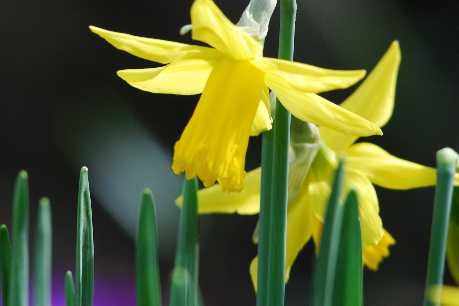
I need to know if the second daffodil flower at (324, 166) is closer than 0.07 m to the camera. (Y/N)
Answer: N
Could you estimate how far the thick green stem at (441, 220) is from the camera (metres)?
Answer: 0.125 m
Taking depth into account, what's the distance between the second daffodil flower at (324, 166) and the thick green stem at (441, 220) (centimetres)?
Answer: 3.8 cm
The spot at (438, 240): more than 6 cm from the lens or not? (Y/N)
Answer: Y
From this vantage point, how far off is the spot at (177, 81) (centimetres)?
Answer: 14.6 cm
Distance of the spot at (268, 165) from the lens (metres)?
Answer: 0.132 m
